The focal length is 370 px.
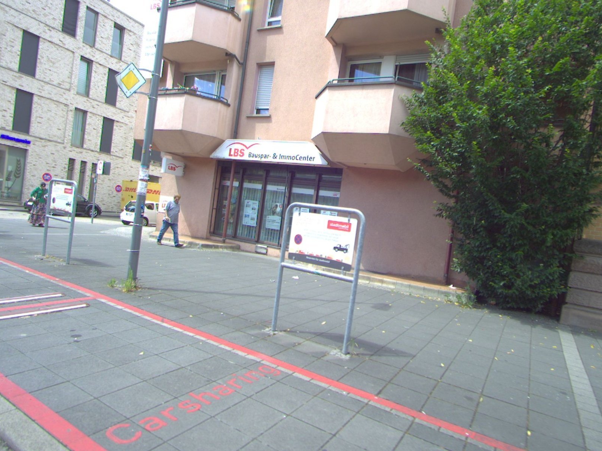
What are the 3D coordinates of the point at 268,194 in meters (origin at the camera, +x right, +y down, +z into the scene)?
(-1.11, -1.04, 12.97)

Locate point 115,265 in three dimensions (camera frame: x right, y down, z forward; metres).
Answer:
(-3.92, 0.82, 8.06)

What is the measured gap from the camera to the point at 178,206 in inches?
475

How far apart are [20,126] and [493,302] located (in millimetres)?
27403

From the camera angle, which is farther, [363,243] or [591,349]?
[591,349]

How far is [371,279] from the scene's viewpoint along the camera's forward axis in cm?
905

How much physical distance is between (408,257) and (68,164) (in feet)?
83.6

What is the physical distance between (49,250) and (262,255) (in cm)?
569

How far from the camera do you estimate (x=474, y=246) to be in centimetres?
746

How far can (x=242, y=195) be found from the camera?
43.3 ft

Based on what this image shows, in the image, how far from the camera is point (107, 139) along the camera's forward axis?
28.6 meters

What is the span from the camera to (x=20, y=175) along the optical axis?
24.2 metres

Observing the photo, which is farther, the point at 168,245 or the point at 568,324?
the point at 168,245

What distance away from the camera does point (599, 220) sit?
6.55m

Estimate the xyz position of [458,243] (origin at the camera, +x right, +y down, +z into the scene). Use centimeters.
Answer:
(395, 44, 912)

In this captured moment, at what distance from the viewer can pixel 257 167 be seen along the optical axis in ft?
41.3

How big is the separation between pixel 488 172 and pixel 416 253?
3574 mm

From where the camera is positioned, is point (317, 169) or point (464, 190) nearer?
point (464, 190)

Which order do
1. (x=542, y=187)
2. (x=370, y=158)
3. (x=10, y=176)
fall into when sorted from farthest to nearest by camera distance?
(x=10, y=176)
(x=370, y=158)
(x=542, y=187)

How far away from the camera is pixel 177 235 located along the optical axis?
1201 centimetres

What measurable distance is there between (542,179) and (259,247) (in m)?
8.45

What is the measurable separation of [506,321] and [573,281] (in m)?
1.55

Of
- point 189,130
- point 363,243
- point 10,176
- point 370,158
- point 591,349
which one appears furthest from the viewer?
point 10,176
